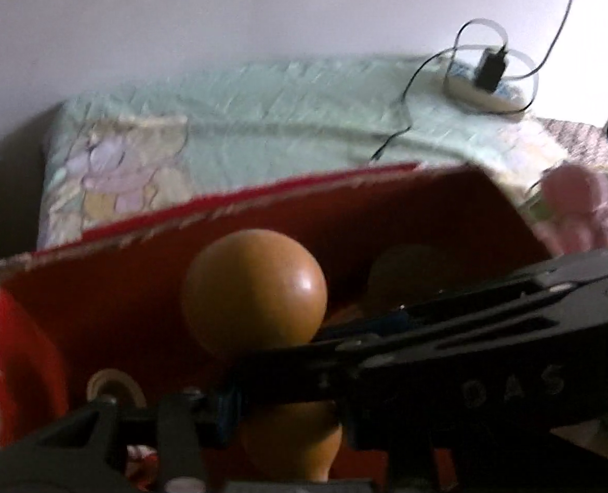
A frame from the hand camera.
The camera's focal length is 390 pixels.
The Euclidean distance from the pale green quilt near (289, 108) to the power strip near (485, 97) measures 352 millimetres.
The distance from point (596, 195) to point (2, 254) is 903 millimetres.
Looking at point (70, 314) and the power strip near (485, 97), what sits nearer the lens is point (70, 314).
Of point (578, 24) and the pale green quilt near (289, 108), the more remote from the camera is point (578, 24).
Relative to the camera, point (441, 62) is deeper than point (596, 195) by 341 millimetres.
